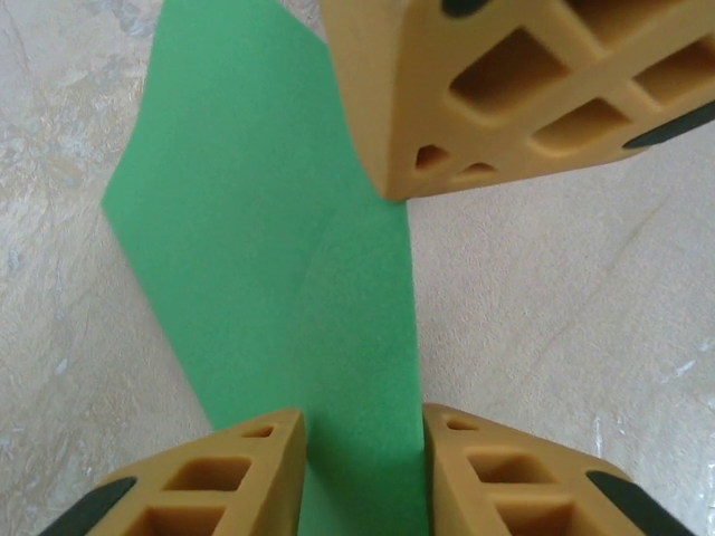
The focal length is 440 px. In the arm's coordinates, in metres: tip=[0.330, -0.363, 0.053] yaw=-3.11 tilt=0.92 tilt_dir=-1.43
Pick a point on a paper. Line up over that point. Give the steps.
Paper: at (269, 223)
Spot straight below the gripper: (356, 424)
Gap right in the picture ~ -0.021 m
Gap up in the picture ~ 0.048 m
Picture right, in the arm's axes = (cos(yaw), sin(yaw)) = (cos(-3.11), sin(-3.11)) = (-1.000, -0.032)
Picture up, in the arm's axes = (-sin(yaw), cos(yaw)) = (0.032, -1.000)
Move = gap right * picture right + gap up * picture up = -0.021 * (-1.000, -0.032) + 0.048 * (0.032, -1.000) = (0.023, -0.047) m
New position = tip + move = (0.330, -0.363) + (0.023, -0.047) = (0.353, -0.410) m
Distance to move = sqrt(0.023**2 + (-0.047)**2) = 0.052 m
Lined up already (within 0.02 m)? 0.052 >= 0.02, so no
